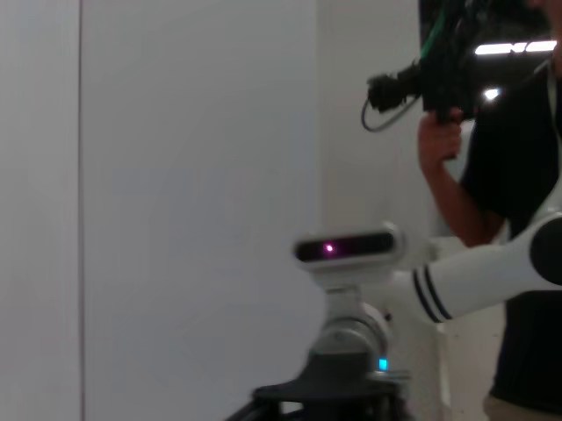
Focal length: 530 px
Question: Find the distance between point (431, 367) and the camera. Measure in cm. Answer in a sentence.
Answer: From the viewpoint of this photo, point (431, 367) is 158.2 cm away.

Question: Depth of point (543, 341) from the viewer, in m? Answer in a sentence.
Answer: Point (543, 341) has a depth from the camera of 0.835 m.

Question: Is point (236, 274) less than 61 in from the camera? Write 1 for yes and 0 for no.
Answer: 1

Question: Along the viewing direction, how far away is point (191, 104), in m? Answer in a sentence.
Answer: In this image, the depth of point (191, 104) is roughly 0.827 m.

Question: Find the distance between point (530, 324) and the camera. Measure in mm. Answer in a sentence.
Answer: Looking through the camera, point (530, 324) is about 853 mm away.

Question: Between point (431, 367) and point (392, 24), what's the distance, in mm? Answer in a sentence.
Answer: Measured point to point, point (431, 367) and point (392, 24) are 1027 mm apart.

